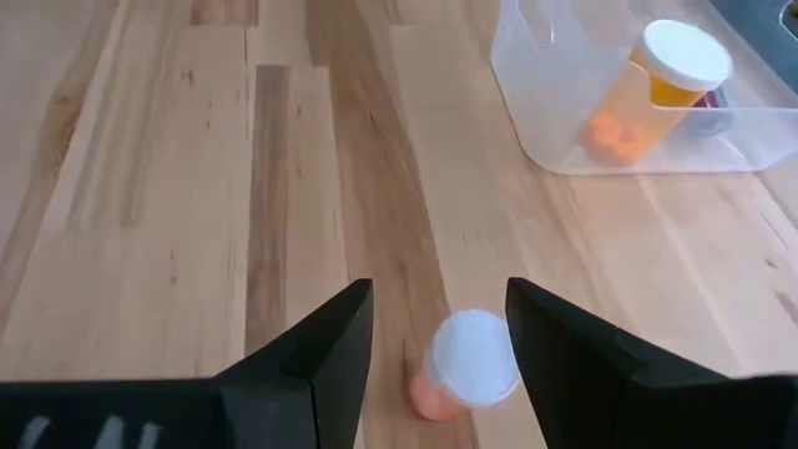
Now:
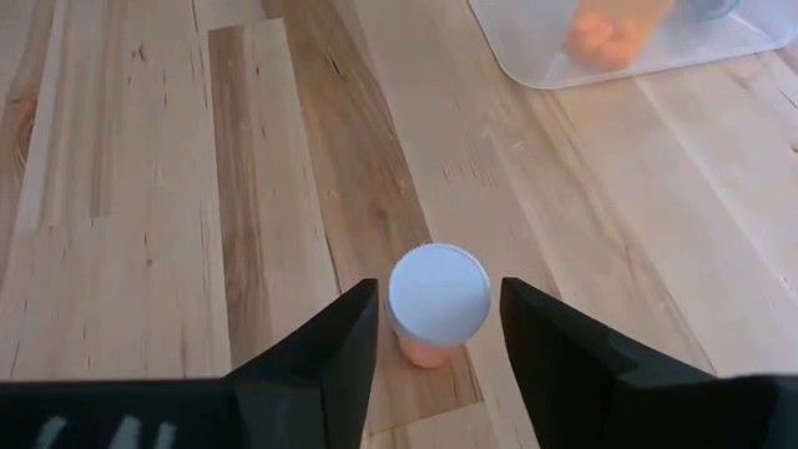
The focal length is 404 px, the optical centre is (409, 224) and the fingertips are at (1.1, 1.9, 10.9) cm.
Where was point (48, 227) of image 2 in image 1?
[75, 229]
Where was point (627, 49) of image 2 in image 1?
[633, 150]
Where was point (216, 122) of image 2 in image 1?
[254, 154]
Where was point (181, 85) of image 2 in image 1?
[225, 112]
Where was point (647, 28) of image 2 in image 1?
[652, 135]
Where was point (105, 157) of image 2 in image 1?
[142, 169]
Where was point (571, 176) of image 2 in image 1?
[576, 255]
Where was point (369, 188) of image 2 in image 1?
[393, 241]
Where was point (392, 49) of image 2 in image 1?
[426, 113]
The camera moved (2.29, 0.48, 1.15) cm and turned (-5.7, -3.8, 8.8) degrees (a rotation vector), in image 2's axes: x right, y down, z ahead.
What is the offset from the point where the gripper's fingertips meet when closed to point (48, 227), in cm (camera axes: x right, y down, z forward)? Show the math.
In image 1: (75, 229)
Lens distortion: small
Without the rotation = (75, 229) rotated by (5.7, 3.8, -8.8) degrees = (120, 236)
Parallax in x = 120 - 48 = 72 px
Pixels from centre = 120 - 409 = -289 px
Depth = (focal length * move right - pixels from centre * move ahead) / parallax = (404 * 2.29 - (-289) * 1.15) / 72 = (925.16 - (-332.35)) / 72 = 1257.51 / 72 = 17.5 cm
Right of the camera: about -15.9 cm
Down from the camera: about 0.1 cm
Offset = (right, down, depth) - fingertips = (-15.9, 0.1, 17.5) - (1.1, 1.9, 10.9) = (-17.0, -1.8, 6.6) cm
Between the fingers? no
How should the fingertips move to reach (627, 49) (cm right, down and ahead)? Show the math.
In image 1: (633, 150)
Lens distortion: small
Without the rotation = (633, 150) rotated by (5.7, 3.8, -8.8) degrees = (658, 65)
Parallax in x = 658 - 627 = 31 px
Pixels from centre = 658 - 409 = 249 px
Depth = (focal length * move right - pixels from centre * move ahead) / parallax = (404 * 2.29 - 249 * 1.15) / 31 = (925.16 - 286.35) / 31 = 638.81 / 31 = 20.6 cm
Right of the camera = (x - centre x) * depth / focal length = (627 - 409) * 20.6 / 404 = 11.1 cm
Down from the camera = (y - centre y) * depth / focal length = (49 - 224) * 20.6 / 404 = -8.9 cm
Offset = (right, down, depth) - fingertips = (11.1, -8.9, 20.6) - (1.1, 1.9, 10.9) = (10.0, -10.8, 9.7) cm
Between the fingers? no
